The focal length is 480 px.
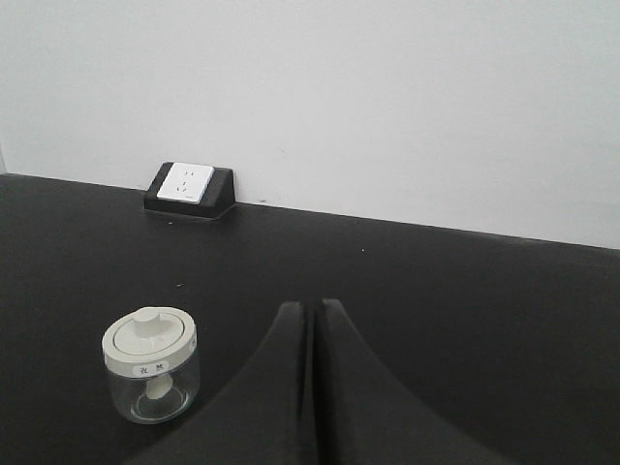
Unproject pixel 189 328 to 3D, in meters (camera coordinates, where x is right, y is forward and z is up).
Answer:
(-0.108, 0.436, -0.100)

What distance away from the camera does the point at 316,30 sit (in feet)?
2.496

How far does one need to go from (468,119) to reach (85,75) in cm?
71.4

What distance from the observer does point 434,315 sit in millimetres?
594

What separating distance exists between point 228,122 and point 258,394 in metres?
0.836

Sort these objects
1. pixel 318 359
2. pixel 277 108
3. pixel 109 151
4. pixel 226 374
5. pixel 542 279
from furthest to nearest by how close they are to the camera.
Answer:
pixel 109 151 > pixel 277 108 > pixel 542 279 > pixel 226 374 > pixel 318 359

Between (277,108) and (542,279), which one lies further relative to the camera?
(277,108)

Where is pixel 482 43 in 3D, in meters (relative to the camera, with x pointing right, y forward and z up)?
(0.255, 0.698, 0.258)

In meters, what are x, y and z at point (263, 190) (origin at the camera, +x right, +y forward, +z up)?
(-0.085, 0.913, 0.056)

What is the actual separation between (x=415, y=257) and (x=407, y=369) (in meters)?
0.255

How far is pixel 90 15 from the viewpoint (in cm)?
87.0

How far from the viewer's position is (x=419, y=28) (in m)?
0.715

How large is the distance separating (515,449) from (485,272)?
0.311 m

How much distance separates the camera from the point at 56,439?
42.3cm

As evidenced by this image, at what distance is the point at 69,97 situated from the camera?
95.8 cm

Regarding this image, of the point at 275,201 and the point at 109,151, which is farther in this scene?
the point at 109,151

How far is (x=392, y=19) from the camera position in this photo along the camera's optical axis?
0.721 meters

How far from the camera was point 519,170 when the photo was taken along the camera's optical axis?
760mm

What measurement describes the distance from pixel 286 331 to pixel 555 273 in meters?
0.692

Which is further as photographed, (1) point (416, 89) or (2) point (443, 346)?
(1) point (416, 89)

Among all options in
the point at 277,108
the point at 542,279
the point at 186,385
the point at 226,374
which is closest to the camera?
the point at 186,385

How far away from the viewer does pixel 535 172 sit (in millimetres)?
755

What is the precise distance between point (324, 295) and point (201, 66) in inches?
18.83
